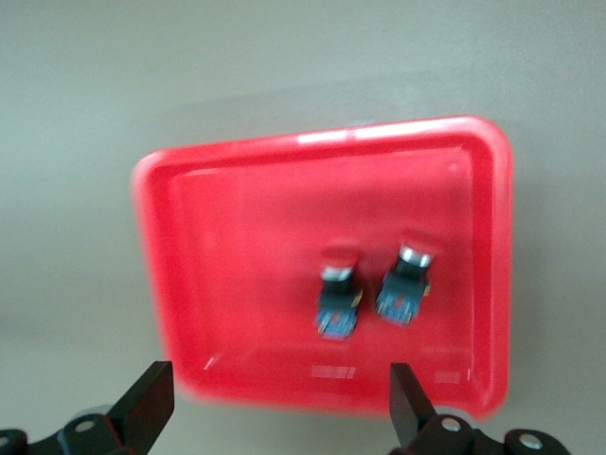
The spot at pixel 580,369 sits 0.319 metres from the camera.
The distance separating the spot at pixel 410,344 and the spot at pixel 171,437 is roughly 0.320 metres.
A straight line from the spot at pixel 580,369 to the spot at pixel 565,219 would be 0.136 metres long.
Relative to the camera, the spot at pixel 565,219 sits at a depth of 0.294 metres.
